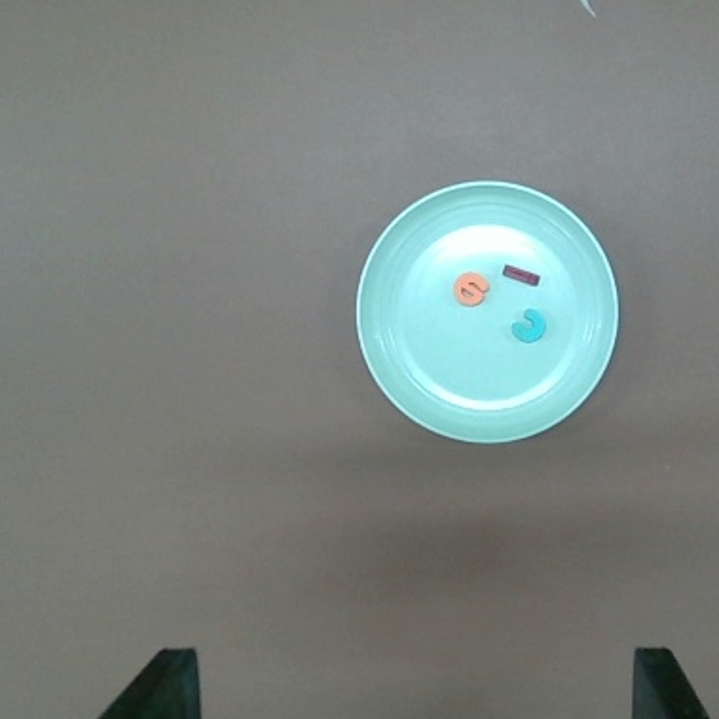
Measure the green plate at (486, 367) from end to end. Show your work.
Physical size ≈ 19.7 cm
Edges: (357, 313), (617, 313)
Apparent size = 617 − 357 = 260 px
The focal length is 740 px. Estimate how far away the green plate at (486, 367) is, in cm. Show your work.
Depth = focal length × physical size ÷ apparent size = 740 × 19.7 ÷ 260 = 56.1 cm
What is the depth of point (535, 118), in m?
0.56
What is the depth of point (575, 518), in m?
0.60
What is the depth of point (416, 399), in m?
0.58
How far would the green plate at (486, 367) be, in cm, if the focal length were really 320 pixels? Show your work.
Depth = focal length × physical size ÷ apparent size = 320 × 19.7 ÷ 260 = 24.2 cm
